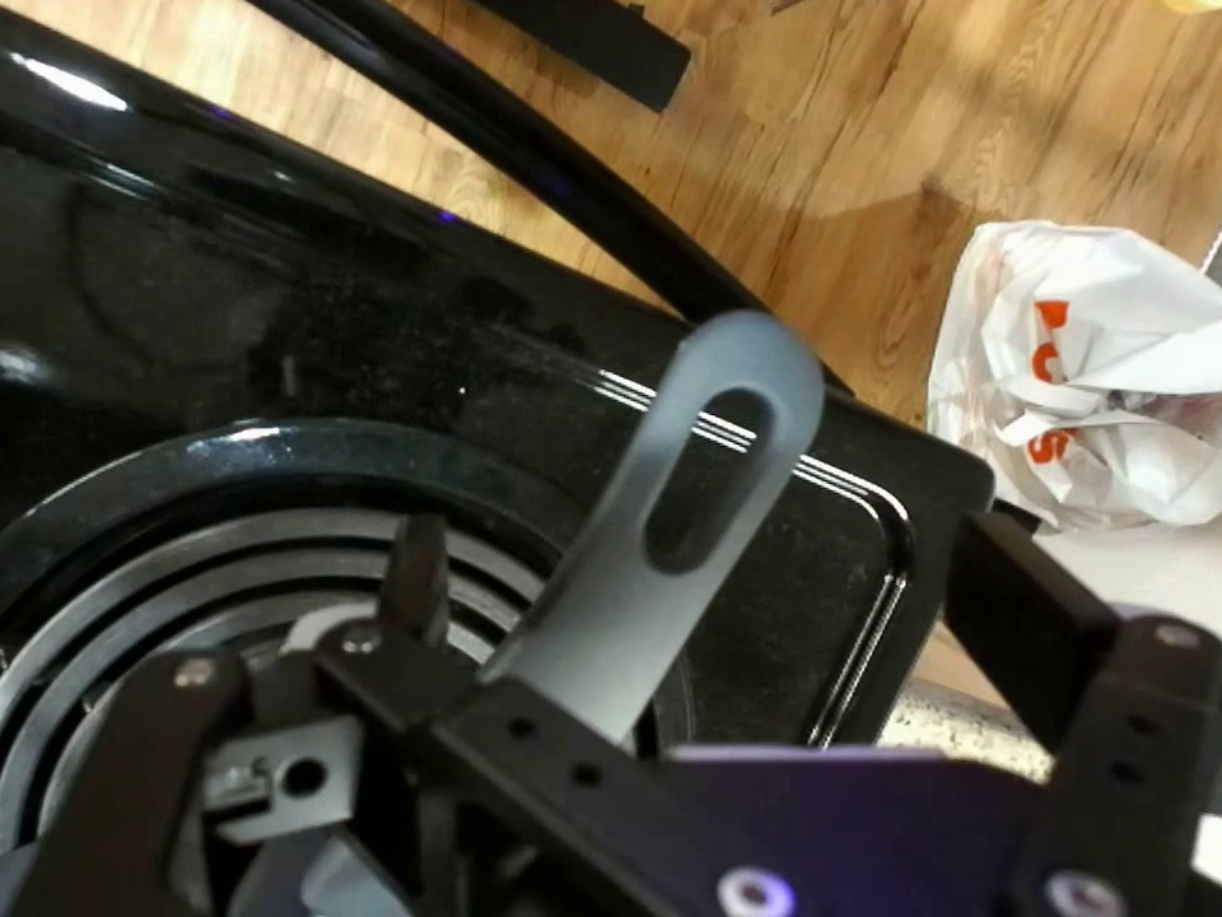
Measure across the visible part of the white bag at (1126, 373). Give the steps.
True size ≈ 34.1 cm
Opposite edges: (1049, 523), (1185, 262)
Size in pixels = sqrt((1185 - 1049)^2 + (523 - 262)^2) = 294 px
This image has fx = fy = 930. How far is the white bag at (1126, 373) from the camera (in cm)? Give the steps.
Distance from the camera = focal length * true size / size in pixels = 930 * 34.1 / 294 = 107.9 cm
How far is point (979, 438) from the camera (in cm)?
123.6
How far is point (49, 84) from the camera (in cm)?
21.5
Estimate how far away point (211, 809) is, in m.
0.095
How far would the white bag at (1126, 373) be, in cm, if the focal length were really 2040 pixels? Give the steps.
Distance from the camera = focal length * true size / size in pixels = 2040 * 34.1 / 294 = 236.6 cm
